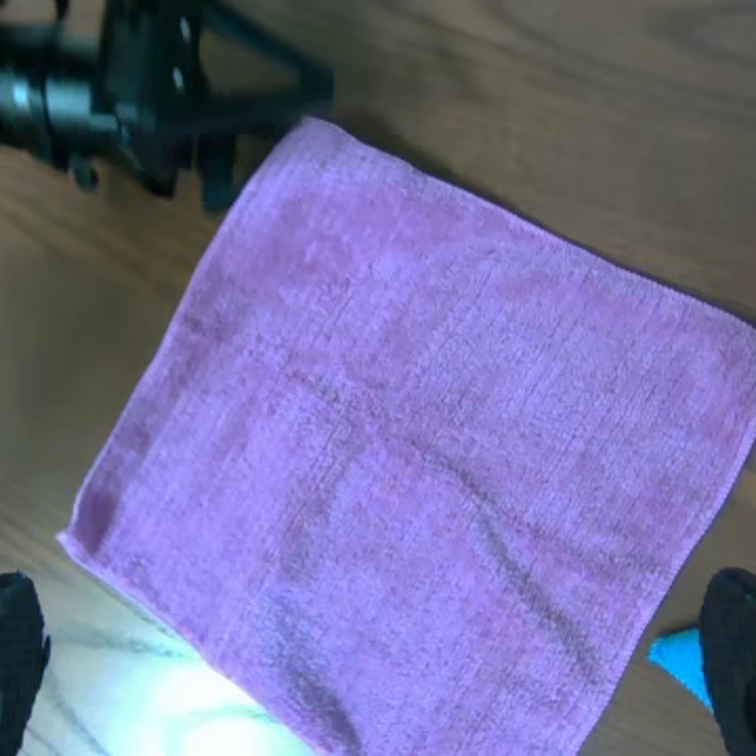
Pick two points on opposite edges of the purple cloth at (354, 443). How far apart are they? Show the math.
Real size ≈ 29.8 cm
Edge pixels: (163, 344), (656, 601)
Size in the image = sqrt((656 - 163)^2 + (601 - 344)^2) = 556 px
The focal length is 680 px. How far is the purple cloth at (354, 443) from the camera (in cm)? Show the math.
Distance from the camera = focal length * real size / size in the image = 680 * 29.8 / 556 = 36.4 cm
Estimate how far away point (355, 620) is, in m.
0.353
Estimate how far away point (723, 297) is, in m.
0.347
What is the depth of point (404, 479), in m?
0.361
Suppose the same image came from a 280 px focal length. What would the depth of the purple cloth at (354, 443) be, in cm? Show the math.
Distance from the camera = focal length * real size / size in the image = 280 * 29.8 / 556 = 15.0 cm
